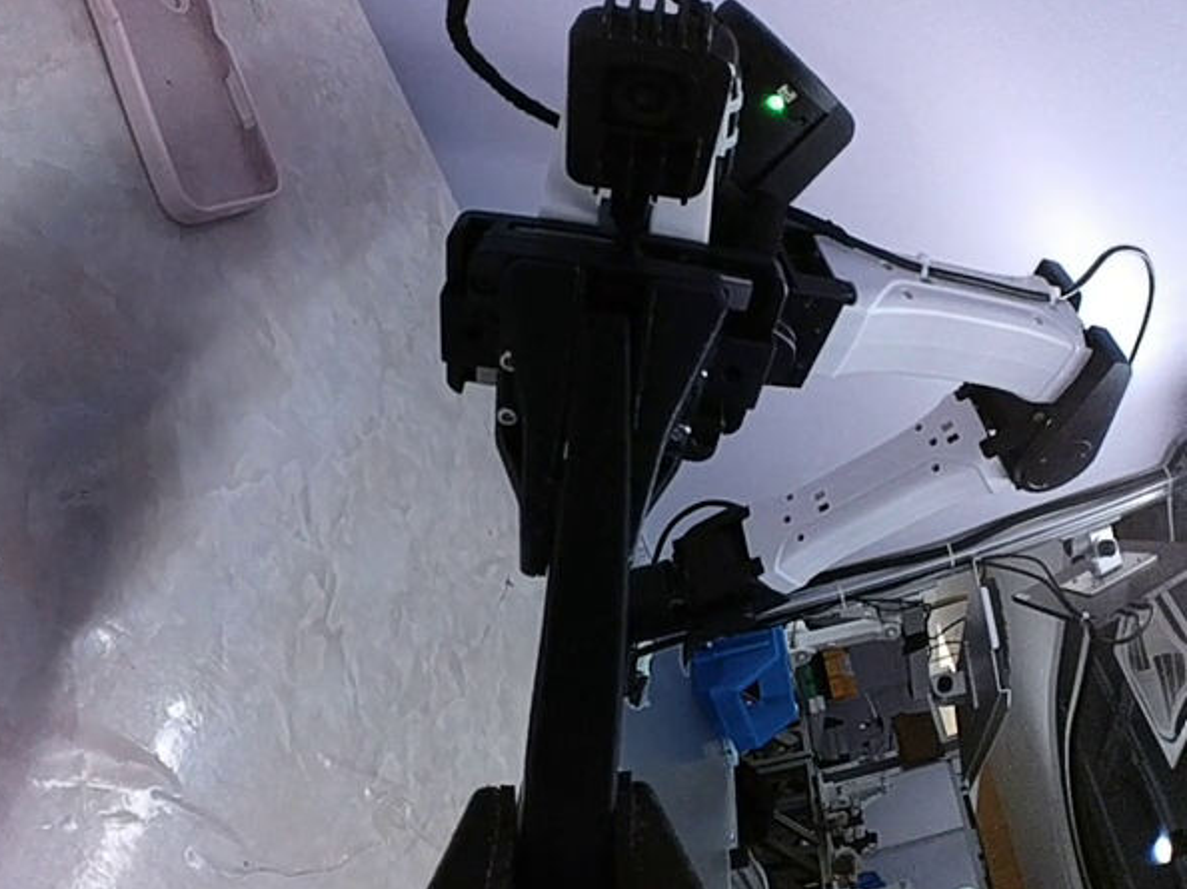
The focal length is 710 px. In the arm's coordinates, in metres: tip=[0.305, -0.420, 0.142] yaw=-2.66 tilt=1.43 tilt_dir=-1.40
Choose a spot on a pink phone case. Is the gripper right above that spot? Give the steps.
Pink phone case: at (180, 92)
Where the gripper would land: (74, 824)
Offset right in the picture ≈ -0.101 m (measured parallel to the ground, though from here the point appears right of the landing spot)
Offset up in the picture ≈ 0.251 m
Picture right, in the arm's axes = (cos(yaw), sin(yaw)) = (cos(-2.66), sin(-2.66)) = (-0.886, -0.463)
Picture up, in the arm's axes = (-sin(yaw), cos(yaw)) = (0.463, -0.886)
Move = offset right × picture right + offset up × picture up = -0.101 × (-0.886, -0.463) + 0.251 × (0.463, -0.886) = (0.206, -0.176) m
Goal = tip + move = (0.305, -0.420) + (0.206, -0.176) = (0.511, -0.596) m
Distance to move = √(0.206² + (-0.176)²) = 0.271 m
Lined up (within 0.02 m)? 0.271 ≥ 0.02, so no
